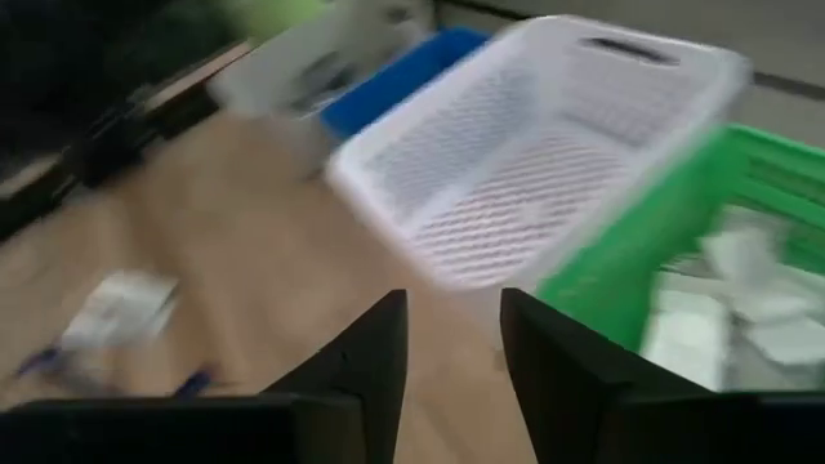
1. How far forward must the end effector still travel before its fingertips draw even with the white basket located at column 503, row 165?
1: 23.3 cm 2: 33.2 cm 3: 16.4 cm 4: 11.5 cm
1
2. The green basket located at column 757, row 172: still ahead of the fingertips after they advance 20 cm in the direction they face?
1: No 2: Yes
1
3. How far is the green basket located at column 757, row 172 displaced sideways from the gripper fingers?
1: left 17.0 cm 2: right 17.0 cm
2
